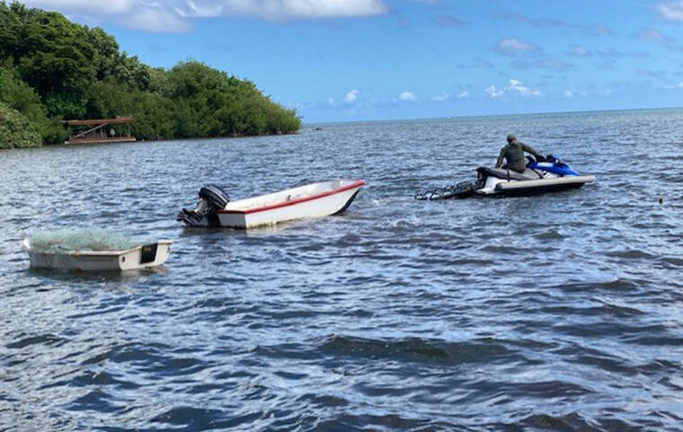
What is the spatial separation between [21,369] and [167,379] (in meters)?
2.02

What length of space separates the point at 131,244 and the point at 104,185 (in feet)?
72.1

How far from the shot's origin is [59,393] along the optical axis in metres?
8.51

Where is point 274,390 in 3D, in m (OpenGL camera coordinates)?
(-0.74, -1.92, -8.41)

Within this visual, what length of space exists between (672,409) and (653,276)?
612cm

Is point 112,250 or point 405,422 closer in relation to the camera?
point 405,422

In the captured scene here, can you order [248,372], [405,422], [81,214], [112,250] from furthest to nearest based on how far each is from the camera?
1. [81,214]
2. [112,250]
3. [248,372]
4. [405,422]

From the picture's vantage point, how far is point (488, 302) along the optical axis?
11.7 metres

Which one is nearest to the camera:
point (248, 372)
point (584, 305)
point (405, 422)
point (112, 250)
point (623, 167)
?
point (405, 422)

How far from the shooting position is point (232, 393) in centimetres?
833

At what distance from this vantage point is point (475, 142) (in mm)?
72062

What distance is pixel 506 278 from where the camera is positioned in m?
13.2

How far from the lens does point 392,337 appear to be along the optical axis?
10.1 meters

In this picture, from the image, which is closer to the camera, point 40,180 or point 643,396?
point 643,396

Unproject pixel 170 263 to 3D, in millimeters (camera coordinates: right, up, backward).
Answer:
(-3568, -993, -15898)

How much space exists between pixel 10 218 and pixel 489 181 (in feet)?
50.1

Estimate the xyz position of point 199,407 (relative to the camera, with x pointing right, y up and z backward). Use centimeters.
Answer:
(-148, -200, -795)

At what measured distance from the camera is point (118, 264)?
14.5 metres

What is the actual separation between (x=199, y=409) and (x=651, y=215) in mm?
15772

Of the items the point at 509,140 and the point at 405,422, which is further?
the point at 509,140

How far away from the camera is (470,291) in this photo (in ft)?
40.9

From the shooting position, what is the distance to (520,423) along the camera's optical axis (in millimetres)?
7215

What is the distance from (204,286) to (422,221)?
8.23 m
